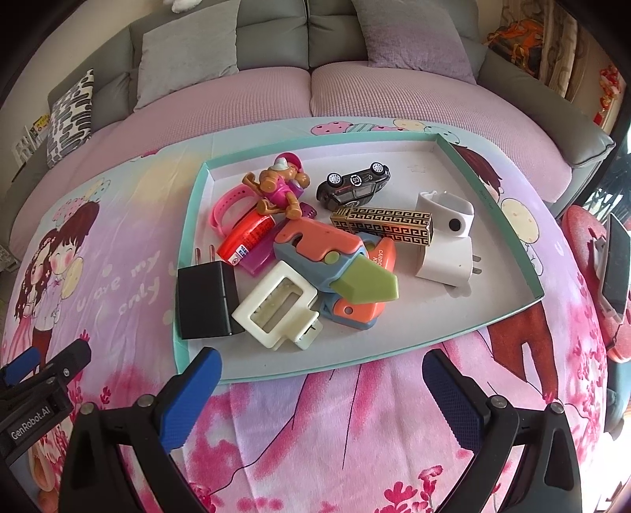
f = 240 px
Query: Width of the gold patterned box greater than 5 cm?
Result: No.
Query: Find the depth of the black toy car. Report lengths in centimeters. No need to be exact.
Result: 20
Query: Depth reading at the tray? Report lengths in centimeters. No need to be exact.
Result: 17
